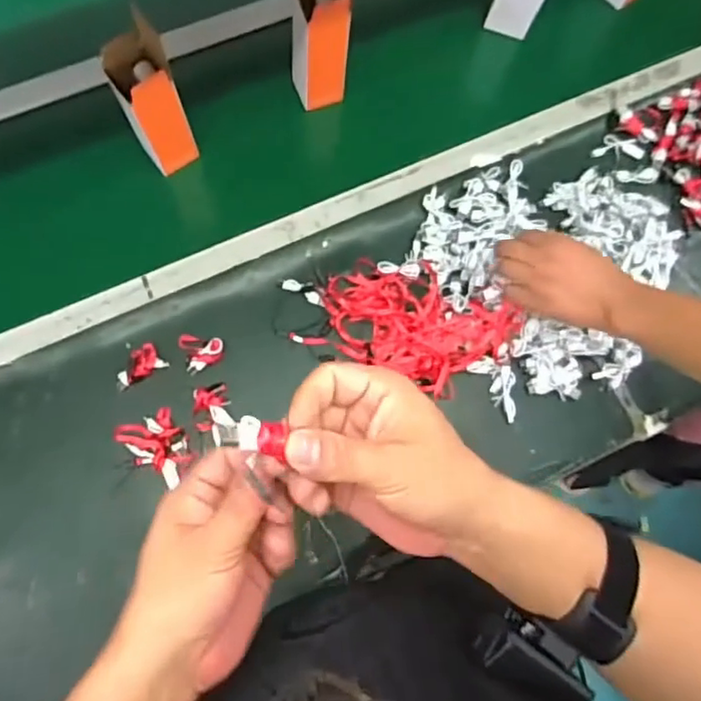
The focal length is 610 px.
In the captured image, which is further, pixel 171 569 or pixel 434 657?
pixel 434 657

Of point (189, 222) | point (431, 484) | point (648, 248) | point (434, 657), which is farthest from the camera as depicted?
point (189, 222)

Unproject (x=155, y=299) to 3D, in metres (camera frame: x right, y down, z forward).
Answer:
(-0.257, -0.068, 0.782)

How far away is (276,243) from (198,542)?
505 mm

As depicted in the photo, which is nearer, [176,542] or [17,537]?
[176,542]

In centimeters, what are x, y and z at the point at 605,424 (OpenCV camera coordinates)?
(31.2, 8.7, 78.2)

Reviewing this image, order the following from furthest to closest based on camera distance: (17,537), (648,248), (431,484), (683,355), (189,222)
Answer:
(189,222)
(648,248)
(17,537)
(683,355)
(431,484)

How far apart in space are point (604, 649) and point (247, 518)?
206 millimetres

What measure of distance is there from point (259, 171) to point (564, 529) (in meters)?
0.773

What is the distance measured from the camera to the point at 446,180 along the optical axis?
82.1 cm

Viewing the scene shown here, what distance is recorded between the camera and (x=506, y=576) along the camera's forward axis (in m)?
0.362

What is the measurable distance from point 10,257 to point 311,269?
2.158 feet

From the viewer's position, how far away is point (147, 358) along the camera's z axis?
74.5 centimetres

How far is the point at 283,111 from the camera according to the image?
0.881 meters

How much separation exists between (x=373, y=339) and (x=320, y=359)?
7.1cm

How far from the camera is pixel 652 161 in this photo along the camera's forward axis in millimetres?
858

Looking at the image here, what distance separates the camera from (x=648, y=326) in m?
0.610

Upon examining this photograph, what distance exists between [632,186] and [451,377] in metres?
0.379

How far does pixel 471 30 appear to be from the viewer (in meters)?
0.954

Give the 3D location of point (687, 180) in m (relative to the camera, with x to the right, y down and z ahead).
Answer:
(0.472, -0.242, 0.855)

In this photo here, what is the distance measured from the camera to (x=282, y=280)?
78.1 cm

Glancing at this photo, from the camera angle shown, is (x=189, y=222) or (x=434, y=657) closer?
(x=434, y=657)

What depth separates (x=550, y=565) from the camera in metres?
0.353
